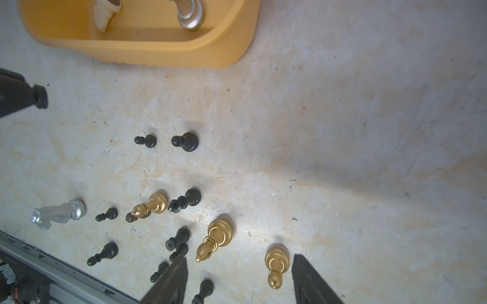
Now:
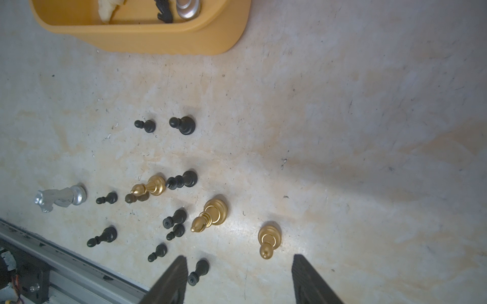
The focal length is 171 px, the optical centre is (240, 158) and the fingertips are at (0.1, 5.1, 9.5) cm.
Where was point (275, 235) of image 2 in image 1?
[283, 259]
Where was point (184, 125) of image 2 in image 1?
[187, 142]
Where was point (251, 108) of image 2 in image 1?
[258, 125]
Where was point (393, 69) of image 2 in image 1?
[411, 88]
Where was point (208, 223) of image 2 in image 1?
[214, 248]
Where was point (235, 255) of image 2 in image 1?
[241, 277]
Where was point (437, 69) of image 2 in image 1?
[461, 90]
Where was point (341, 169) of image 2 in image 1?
[354, 193]
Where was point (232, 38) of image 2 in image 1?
[238, 52]
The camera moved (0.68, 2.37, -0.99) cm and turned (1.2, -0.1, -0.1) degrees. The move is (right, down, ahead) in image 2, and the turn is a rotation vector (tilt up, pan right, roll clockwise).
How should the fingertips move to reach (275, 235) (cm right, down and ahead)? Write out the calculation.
In image 1: (283, 259)
Lens distortion: small
Without the rotation = (283, 259) rotated by (-1.2, 0.1, 0.1) degrees = (284, 264)
Disparity in y = 264 - 235 = 29 px
Pixels from centre = 264 - 158 = 106 px
Depth = (focal length * move down - pixels from centre * move ahead) / disparity = (171 * 2.37 - 106 * (-0.99)) / 29 = (405.27 - (-104.94)) / 29 = 510.21 / 29 = 17.6 cm
Right of the camera ~ 3.6 cm
Down from the camera ~ 7.4 cm
From the fingertips = (right, down, depth) - fingertips = (3.6, 7.4, 17.6) - (0.1, 5.1, 9.5) = (3.5, 2.3, 8.1) cm
Would the fingertips close on that exact spot? no
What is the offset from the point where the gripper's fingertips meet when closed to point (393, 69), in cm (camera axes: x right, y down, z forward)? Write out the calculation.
In image 1: (411, 88)
Lens distortion: small
Without the rotation = (411, 88) rotated by (-1.2, 0.1, 0.1) degrees = (410, 92)
Disparity in y = 92 - 69 = 23 px
Pixels from centre = 92 - 158 = -66 px
Depth = (focal length * move down - pixels from centre * move ahead) / disparity = (171 * 2.37 - (-66) * (-0.99)) / 23 = (405.27 - 65.34) / 23 = 339.93 / 23 = 14.8 cm
Right of the camera ~ 13.2 cm
Down from the camera ~ -7.3 cm
From the fingertips = (right, down, depth) - fingertips = (13.2, -7.3, 14.8) - (0.1, 5.1, 9.5) = (13.1, -12.4, 5.3) cm
Would the fingertips close on that exact spot? no
